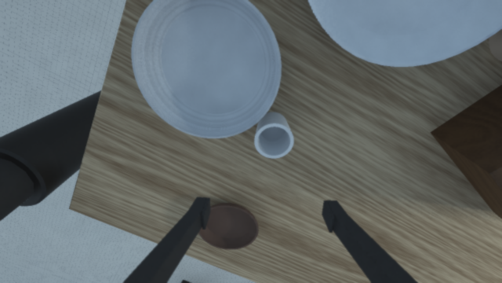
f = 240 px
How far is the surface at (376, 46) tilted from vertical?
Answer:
approx. 54°
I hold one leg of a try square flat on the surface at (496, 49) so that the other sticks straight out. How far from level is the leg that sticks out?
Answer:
approx. 0°
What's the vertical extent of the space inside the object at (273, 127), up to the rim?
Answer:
approx. 28 millimeters
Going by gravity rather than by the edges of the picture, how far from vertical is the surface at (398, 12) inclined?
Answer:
approx. 90°
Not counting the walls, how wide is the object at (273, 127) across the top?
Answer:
approx. 31 millimeters
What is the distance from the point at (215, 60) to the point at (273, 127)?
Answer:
approx. 89 millimeters
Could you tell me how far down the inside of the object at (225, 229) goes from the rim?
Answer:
approx. 12 millimeters
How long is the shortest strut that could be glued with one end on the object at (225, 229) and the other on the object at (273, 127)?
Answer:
approx. 96 millimeters
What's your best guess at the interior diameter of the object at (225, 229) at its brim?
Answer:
approx. 78 millimeters
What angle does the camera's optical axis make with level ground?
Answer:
approx. 62°
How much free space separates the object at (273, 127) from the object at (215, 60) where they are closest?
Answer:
approx. 5 millimeters
